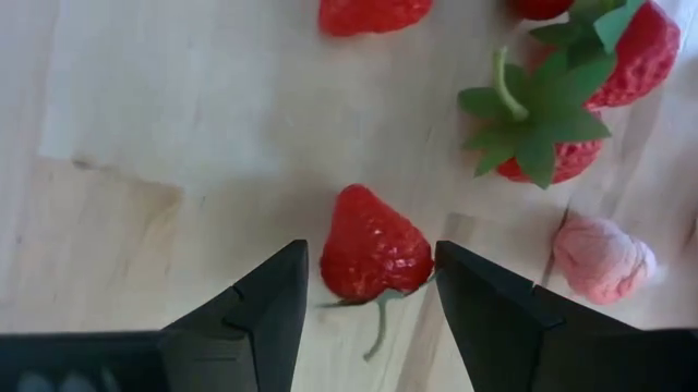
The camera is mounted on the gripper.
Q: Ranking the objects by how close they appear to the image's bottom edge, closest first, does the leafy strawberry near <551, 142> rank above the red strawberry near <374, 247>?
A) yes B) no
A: B
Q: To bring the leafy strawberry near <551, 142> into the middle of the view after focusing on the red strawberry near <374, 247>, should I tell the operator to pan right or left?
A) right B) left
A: A
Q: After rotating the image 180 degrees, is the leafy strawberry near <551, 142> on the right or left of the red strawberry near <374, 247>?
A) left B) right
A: A
